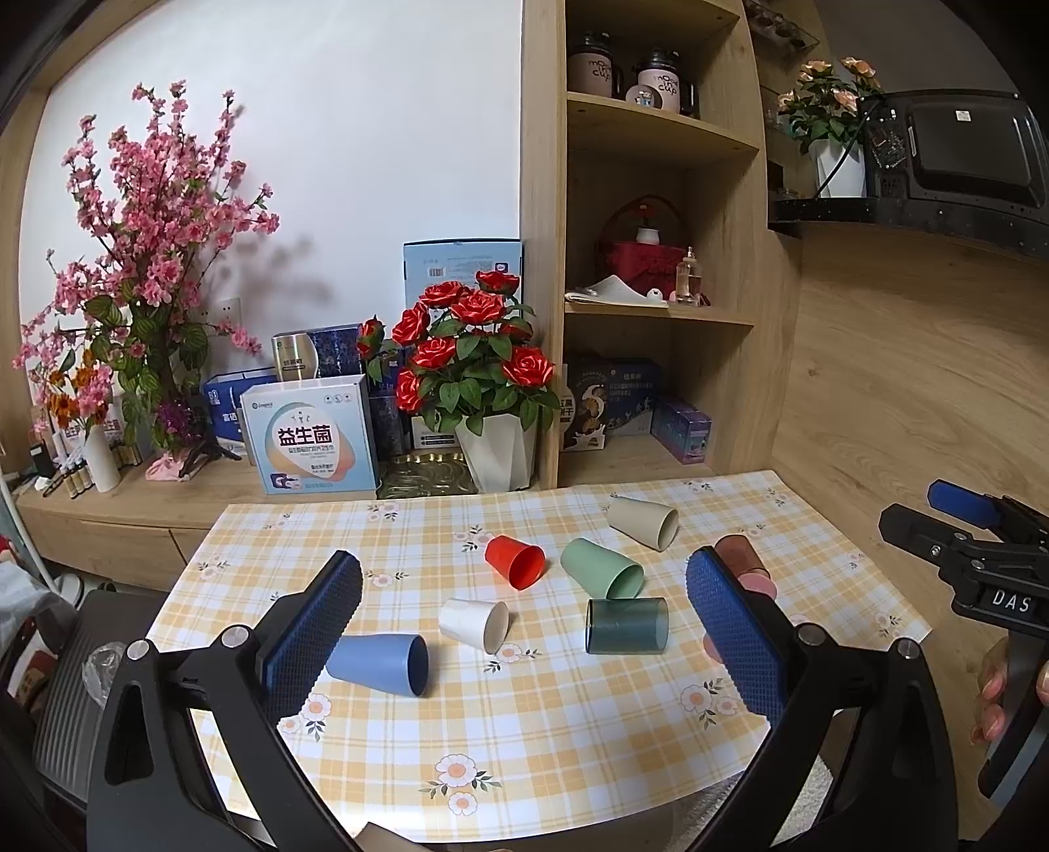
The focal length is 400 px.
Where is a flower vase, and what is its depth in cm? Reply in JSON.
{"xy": [500, 457], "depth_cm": 73.0}
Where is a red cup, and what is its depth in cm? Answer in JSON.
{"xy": [518, 560], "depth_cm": 53.9}
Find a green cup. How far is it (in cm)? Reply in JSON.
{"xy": [598, 569], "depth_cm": 47.6}
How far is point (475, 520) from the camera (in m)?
0.67
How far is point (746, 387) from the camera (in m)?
0.74
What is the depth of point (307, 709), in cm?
31.4
